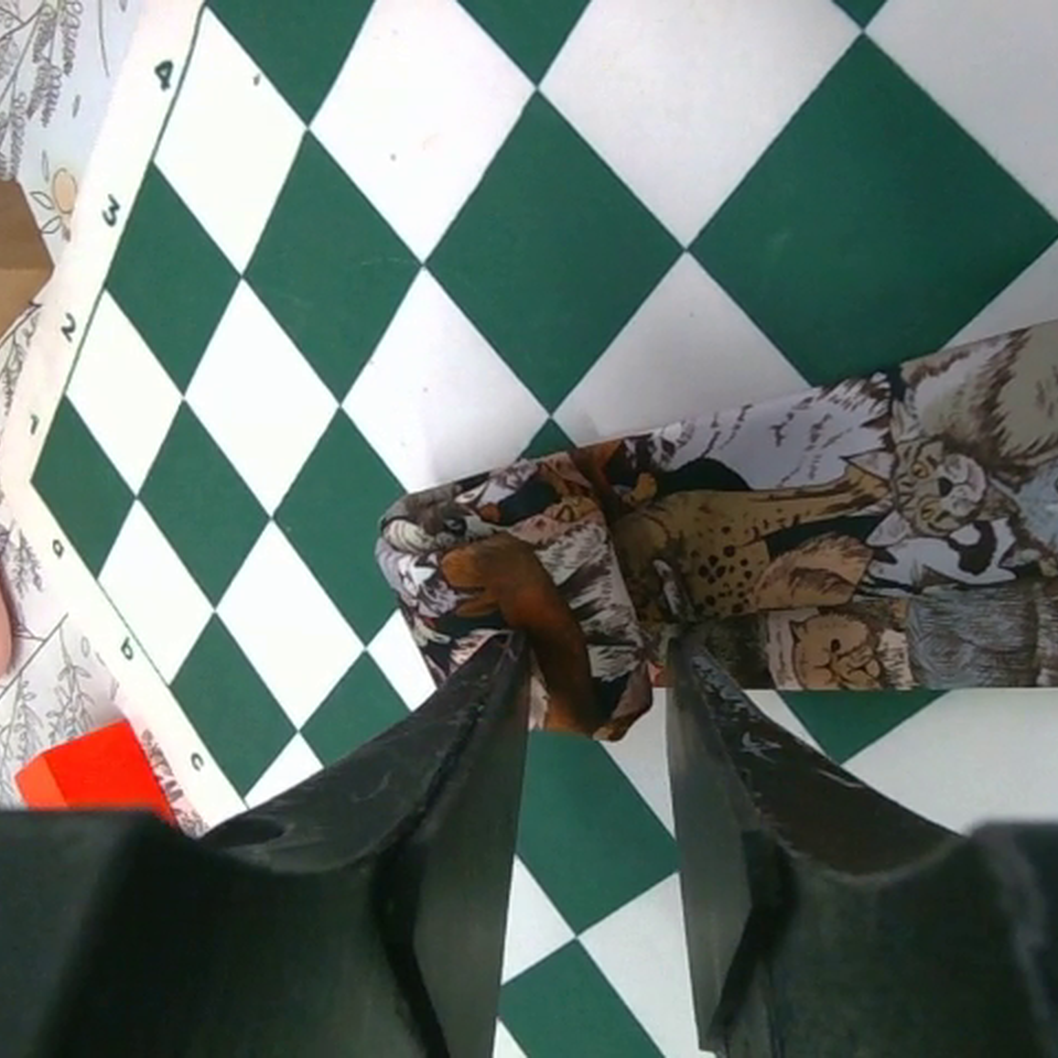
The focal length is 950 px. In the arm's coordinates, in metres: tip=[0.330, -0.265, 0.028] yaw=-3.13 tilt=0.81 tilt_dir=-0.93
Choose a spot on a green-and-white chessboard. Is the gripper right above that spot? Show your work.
Green-and-white chessboard: pixel (488, 230)
Spot straight below the gripper: (592, 658)
Offset right in the image ≈ -0.031 m
Offset up in the image ≈ 0.066 m
Image right, in the arm's axes = (cos(yaw), sin(yaw)) = (cos(-3.13), sin(-3.13)) = (-1.000, -0.012)
Image up, in the arm's axes = (-sin(yaw), cos(yaw)) = (0.012, -1.000)
Move = offset right · image right + offset up · image up = -0.031 · (-1.000, -0.012) + 0.066 · (0.012, -1.000) = (0.032, -0.066) m
New position = tip + move = (0.330, -0.265) + (0.032, -0.066) = (0.362, -0.331) m
Distance to move = √(0.032² + (-0.066)²) = 0.073 m
Lined up (within 0.02 m)? 0.073 ≥ 0.02, so no
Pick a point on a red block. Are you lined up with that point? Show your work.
Red block: pixel (91, 772)
Spot straight below the gripper: (592, 658)
Offset right in the image ≈ -0.169 m
Offset up in the image ≈ -0.071 m
Image right, in the arm's axes = (cos(yaw), sin(yaw)) = (cos(-3.13), sin(-3.13)) = (-1.000, -0.012)
Image up, in the arm's axes = (-sin(yaw), cos(yaw)) = (0.012, -1.000)
Move = offset right · image right + offset up · image up = -0.169 · (-1.000, -0.012) + (-0.071) · (0.012, -1.000) = (0.168, 0.073) m
New position = tip + move = (0.330, -0.265) + (0.168, 0.073) = (0.498, -0.192) m
Distance to move = √(0.168² + 0.073²) = 0.183 m
Lined up (within 0.02 m)? 0.183 ≥ 0.02, so no
